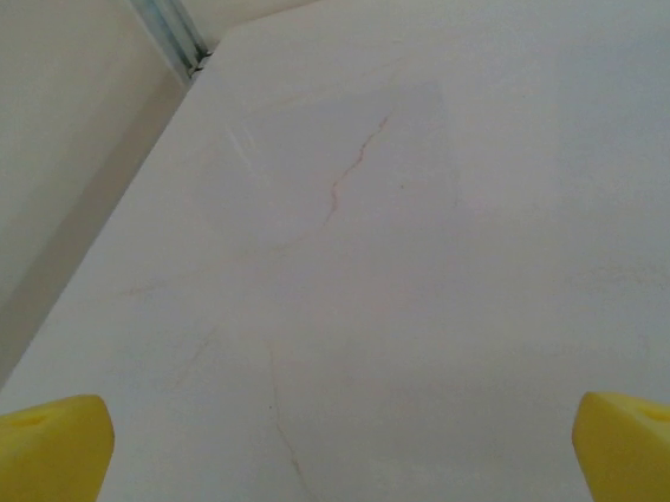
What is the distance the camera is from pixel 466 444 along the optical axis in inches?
6.32

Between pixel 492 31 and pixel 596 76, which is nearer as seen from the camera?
pixel 596 76

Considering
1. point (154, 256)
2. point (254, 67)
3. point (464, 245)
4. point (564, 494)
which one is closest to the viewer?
point (564, 494)

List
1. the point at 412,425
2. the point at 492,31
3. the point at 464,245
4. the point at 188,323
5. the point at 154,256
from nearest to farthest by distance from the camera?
the point at 412,425, the point at 464,245, the point at 188,323, the point at 154,256, the point at 492,31

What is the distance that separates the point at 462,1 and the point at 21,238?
388 millimetres

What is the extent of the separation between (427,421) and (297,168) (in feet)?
0.59

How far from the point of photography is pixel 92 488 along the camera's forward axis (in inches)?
3.66

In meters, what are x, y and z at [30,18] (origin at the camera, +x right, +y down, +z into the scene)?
(-0.250, -0.191, 0.374)

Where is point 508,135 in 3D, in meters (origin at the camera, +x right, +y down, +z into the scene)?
(0.094, -0.062, 0.249)

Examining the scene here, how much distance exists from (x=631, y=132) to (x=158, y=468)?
26.4 cm

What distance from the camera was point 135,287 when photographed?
0.28 m

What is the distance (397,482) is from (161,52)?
51.4 centimetres

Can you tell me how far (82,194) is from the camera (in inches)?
15.95

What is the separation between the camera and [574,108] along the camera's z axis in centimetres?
24.5

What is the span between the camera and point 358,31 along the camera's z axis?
38.9 cm

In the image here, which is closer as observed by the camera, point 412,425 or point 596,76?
point 412,425

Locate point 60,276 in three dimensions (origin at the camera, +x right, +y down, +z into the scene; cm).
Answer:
(-22.3, 2.1, 37.5)

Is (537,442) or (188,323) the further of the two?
(188,323)

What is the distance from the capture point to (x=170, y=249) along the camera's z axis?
0.29m

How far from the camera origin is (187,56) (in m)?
0.53

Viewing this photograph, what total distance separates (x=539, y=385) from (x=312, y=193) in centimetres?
16.2

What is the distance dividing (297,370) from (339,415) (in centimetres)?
2.9

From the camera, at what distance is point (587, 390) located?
15.8 centimetres
